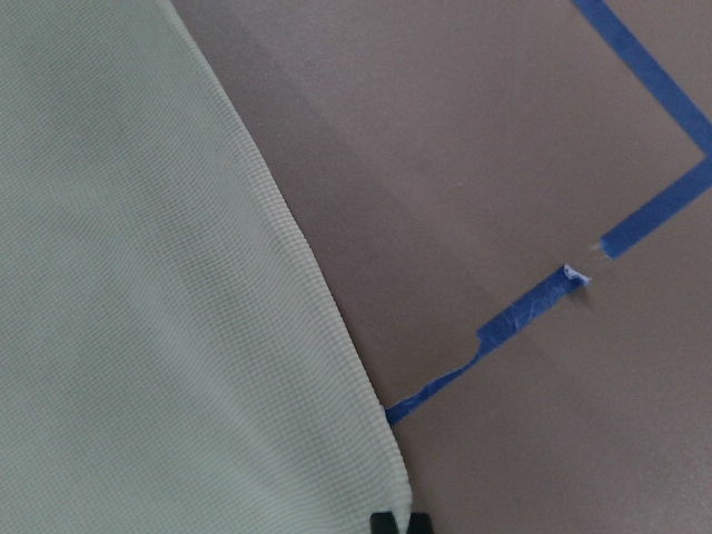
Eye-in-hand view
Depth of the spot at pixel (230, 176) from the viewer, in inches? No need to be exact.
The camera is 8 in from the spot at pixel (230, 176).
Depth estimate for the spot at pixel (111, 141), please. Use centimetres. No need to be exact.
About 22 cm.
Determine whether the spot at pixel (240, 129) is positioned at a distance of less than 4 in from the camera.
No.
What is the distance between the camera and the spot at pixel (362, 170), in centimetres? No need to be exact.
Maybe 21 cm.
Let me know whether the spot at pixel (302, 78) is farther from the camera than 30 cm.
No.
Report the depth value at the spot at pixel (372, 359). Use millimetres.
I'd say 207 mm.
